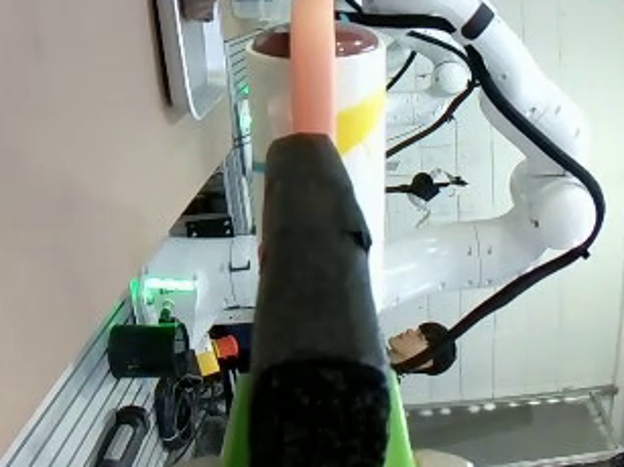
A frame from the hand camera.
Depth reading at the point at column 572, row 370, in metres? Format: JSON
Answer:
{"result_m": 4.21}
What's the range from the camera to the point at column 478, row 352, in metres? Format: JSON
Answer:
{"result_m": 4.25}
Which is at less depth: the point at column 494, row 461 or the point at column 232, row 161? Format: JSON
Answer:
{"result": "point at column 232, row 161"}
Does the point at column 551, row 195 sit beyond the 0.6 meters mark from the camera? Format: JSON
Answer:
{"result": true}
